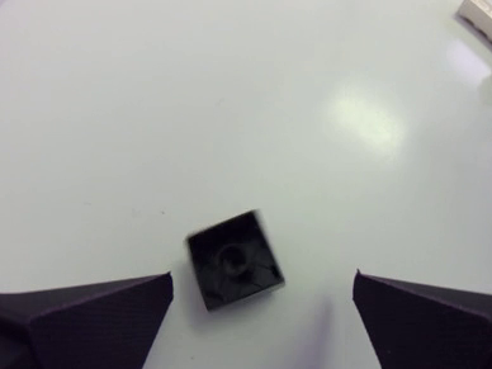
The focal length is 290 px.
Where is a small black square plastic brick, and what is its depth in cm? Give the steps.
Location: (236, 265)
Edges: (218, 224), (246, 296)
Span in pixels = sqrt((246 - 218)^2 + (296 - 224)^2) = 77 px
Actual span: about 3.1 cm
Depth = focal length * actual span / span in pixels = 290 * 3.1 / 77 = 11.7 cm
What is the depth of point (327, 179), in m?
0.138
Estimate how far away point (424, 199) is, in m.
0.135
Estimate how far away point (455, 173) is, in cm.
13.7
